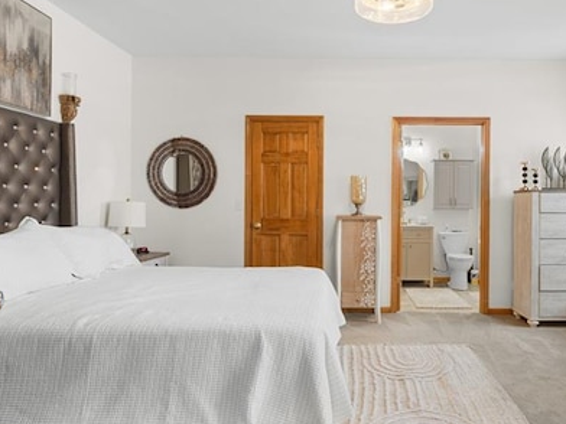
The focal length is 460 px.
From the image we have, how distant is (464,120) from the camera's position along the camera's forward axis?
14.8 ft

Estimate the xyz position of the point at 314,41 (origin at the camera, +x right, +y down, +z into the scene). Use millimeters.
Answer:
(296, -1560, 4172)

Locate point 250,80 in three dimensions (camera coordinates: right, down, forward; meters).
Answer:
(-0.31, -1.36, 4.79)

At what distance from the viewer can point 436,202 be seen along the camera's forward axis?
268 inches

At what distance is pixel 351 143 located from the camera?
4.69m

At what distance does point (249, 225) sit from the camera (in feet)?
15.8

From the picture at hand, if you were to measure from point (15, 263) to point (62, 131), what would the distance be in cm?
151

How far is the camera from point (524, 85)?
4.45 meters

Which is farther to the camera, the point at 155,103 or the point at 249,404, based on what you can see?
the point at 155,103

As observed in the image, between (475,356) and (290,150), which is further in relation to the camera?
(290,150)

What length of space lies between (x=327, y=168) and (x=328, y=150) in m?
0.18

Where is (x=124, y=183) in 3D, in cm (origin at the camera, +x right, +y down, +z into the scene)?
(-154, -28, 483)

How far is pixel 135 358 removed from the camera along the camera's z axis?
5.99 ft

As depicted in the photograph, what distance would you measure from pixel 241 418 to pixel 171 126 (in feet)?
12.1

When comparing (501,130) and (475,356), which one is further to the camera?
(501,130)

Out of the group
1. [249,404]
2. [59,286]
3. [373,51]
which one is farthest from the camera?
[373,51]

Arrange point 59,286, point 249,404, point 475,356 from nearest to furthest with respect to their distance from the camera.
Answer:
point 249,404
point 59,286
point 475,356

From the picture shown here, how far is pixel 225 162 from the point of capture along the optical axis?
15.8 ft

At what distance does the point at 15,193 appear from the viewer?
3193 mm

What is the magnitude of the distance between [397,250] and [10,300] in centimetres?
339

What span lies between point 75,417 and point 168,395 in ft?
1.13

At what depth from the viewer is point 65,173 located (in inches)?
144

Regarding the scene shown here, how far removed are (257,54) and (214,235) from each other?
189cm
